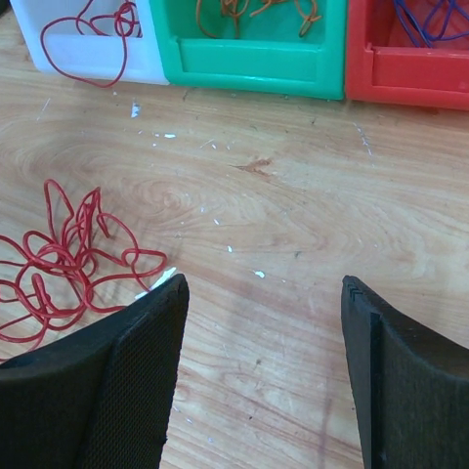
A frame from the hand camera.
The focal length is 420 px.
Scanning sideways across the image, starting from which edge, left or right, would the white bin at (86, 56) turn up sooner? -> left
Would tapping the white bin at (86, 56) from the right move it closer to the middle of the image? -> no
